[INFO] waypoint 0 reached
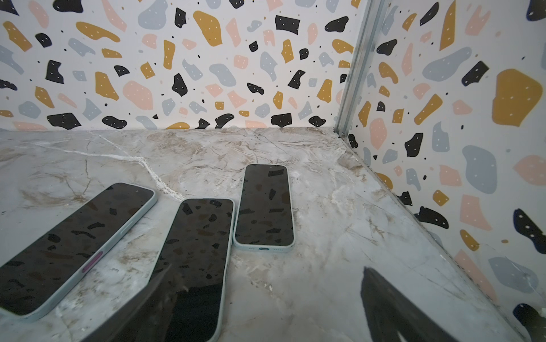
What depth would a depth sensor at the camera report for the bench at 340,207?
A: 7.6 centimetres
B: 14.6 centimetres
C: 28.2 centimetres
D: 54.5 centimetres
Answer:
C: 28.2 centimetres
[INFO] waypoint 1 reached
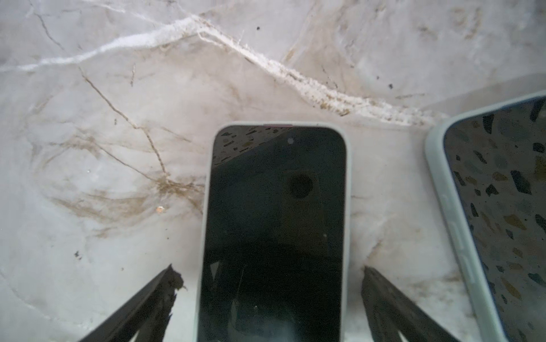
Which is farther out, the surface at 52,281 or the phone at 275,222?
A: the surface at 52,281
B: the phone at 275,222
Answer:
A: the surface at 52,281
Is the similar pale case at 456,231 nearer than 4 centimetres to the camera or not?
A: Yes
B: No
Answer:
B: No
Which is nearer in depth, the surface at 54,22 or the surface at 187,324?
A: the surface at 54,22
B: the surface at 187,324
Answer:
B: the surface at 187,324
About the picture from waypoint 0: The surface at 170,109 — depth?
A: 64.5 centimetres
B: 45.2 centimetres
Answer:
B: 45.2 centimetres
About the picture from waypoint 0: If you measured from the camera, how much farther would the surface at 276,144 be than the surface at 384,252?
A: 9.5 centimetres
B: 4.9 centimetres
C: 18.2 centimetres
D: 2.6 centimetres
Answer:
C: 18.2 centimetres
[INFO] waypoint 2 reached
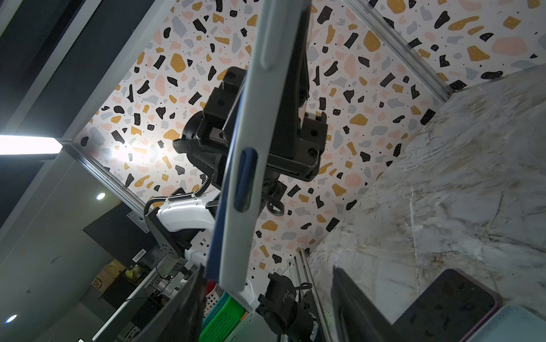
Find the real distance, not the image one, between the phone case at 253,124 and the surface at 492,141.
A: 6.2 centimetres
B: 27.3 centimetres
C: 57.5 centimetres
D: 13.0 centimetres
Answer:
C: 57.5 centimetres
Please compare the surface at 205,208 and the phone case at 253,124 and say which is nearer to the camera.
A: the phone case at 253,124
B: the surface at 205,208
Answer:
A: the phone case at 253,124
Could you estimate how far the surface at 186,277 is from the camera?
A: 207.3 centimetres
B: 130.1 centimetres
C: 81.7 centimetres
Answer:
C: 81.7 centimetres
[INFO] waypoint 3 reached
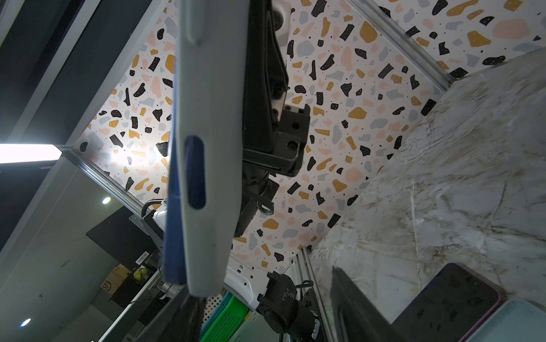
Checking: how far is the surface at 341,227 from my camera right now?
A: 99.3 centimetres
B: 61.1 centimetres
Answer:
B: 61.1 centimetres
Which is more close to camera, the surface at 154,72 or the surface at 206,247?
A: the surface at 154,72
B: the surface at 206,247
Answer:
B: the surface at 206,247
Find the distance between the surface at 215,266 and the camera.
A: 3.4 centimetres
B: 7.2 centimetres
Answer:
B: 7.2 centimetres
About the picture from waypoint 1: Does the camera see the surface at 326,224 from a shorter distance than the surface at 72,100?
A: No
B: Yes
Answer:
B: Yes
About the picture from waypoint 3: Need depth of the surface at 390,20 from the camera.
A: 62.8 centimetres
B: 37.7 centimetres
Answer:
A: 62.8 centimetres
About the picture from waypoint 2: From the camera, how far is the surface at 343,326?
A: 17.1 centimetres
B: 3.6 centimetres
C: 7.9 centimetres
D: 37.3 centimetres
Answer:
C: 7.9 centimetres
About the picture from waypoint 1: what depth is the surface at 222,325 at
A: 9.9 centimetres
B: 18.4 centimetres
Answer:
A: 9.9 centimetres
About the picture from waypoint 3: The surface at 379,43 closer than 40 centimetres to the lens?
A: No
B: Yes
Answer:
A: No
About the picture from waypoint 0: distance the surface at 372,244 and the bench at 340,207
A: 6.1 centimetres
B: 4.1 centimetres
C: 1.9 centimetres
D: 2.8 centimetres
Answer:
A: 6.1 centimetres
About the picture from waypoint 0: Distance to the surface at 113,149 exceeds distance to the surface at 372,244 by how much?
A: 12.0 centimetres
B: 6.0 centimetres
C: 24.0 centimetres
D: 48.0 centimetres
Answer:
A: 12.0 centimetres
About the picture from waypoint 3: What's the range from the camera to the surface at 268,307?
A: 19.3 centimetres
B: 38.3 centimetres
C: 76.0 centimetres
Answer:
B: 38.3 centimetres
